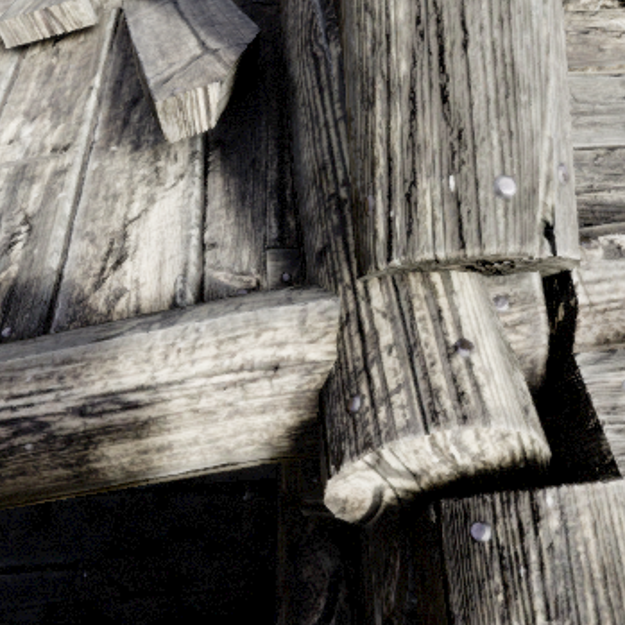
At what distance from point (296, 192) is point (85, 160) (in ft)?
2.81

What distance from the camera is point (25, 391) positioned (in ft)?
4.04

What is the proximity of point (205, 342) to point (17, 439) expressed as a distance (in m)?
0.47

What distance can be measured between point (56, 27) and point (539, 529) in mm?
2630

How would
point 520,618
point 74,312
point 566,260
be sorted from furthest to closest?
point 74,312, point 566,260, point 520,618

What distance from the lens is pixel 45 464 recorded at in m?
1.25

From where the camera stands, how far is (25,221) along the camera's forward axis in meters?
1.85

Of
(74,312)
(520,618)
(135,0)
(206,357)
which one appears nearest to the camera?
(520,618)

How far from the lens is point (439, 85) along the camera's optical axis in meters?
1.06

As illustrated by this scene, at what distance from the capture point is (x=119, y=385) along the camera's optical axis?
120cm

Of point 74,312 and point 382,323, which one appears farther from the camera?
point 74,312

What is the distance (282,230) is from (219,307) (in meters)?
0.39

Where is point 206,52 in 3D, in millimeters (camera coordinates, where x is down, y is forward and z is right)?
(-765, 1803, -318)

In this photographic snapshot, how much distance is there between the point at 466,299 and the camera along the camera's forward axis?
3.60ft

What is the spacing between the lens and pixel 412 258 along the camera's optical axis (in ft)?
3.43

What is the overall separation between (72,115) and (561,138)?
1.79 meters

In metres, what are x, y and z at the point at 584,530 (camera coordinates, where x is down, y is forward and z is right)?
(0.34, 0.85, 0.41)

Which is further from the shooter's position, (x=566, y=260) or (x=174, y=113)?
(x=174, y=113)

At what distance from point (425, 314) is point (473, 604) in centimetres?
50

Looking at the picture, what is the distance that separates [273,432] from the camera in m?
1.23

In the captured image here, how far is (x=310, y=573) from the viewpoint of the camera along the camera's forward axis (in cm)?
161

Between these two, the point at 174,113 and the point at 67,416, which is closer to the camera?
the point at 67,416

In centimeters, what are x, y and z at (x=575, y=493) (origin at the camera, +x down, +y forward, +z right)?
(29, 88, 41)
